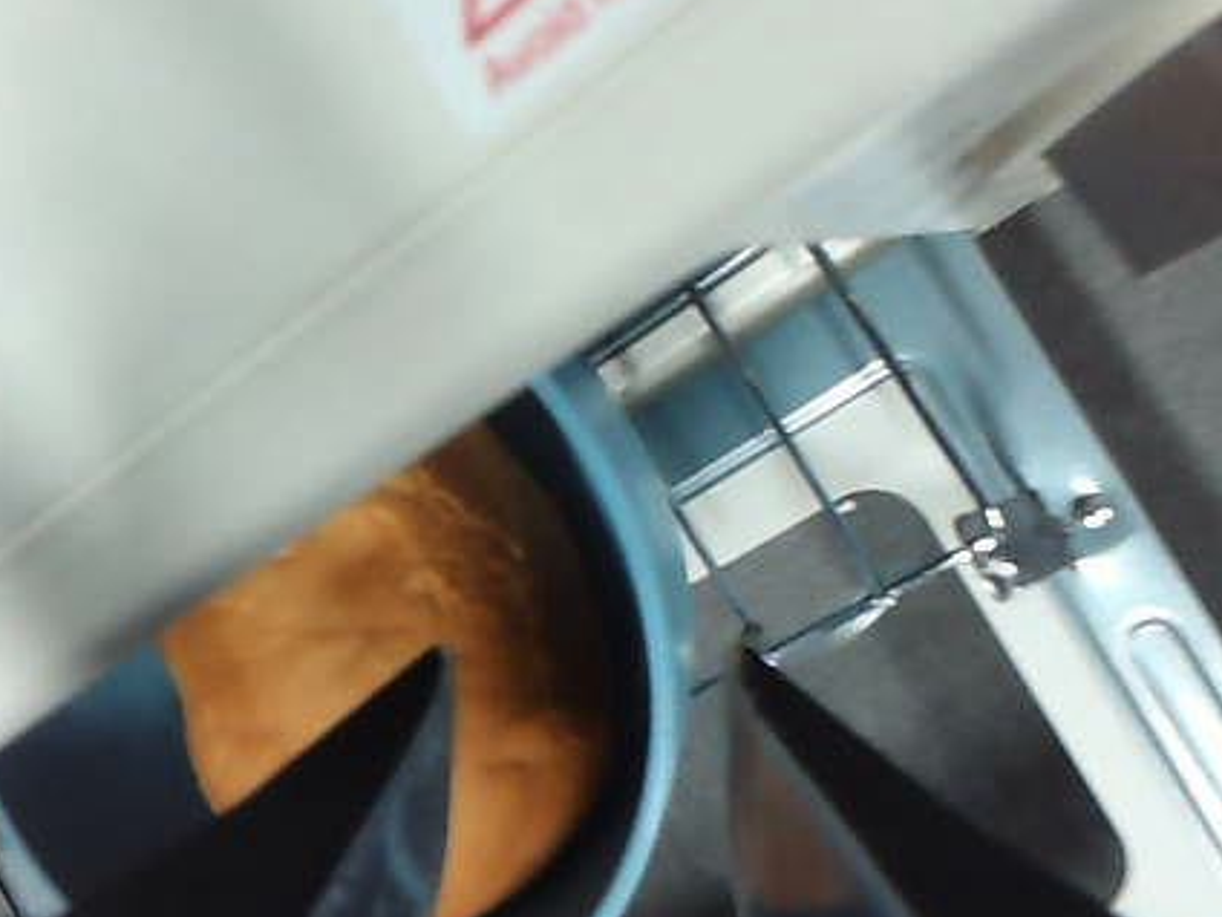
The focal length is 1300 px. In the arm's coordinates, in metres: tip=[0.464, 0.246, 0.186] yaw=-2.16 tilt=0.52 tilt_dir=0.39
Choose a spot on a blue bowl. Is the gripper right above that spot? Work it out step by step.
Blue bowl: at (96, 791)
Going straight down, the gripper lands at: (679, 633)
Offset right in the image ~ -0.108 m
Offset up in the image ~ -0.041 m
Image right, in the arm's axes = (cos(yaw), sin(yaw)) = (cos(-2.16), sin(-2.16)) = (-0.556, -0.831)
Image up, in the arm's axes = (-sin(yaw), cos(yaw)) = (0.831, -0.556)
Move = offset right * image right + offset up * image up = -0.108 * (-0.556, -0.831) + (-0.041) * (0.831, -0.556) = (0.026, 0.113) m
Target = tip + move = (0.464, 0.246) + (0.026, 0.113) = (0.490, 0.359) m
Distance to move = sqrt(0.026**2 + 0.113**2) = 0.116 m
Lined up (within 0.02 m)? 0.116 >= 0.02, so no
